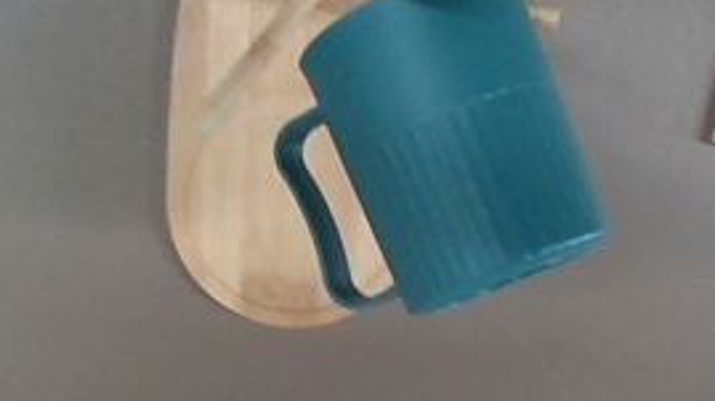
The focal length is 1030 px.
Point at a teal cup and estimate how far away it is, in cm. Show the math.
Location: (442, 112)
Edge pixels: (368, 1), (483, 293)
Span in pixels = √((483 - 368)² + (293 - 1)²) = 314 px
Real span ≈ 9.9 cm
Distance = focal length × real span / span in pixels = 1030 × 9.9 / 314 = 32.5 cm
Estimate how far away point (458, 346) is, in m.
0.617
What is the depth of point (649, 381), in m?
0.656
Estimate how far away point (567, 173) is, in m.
0.341
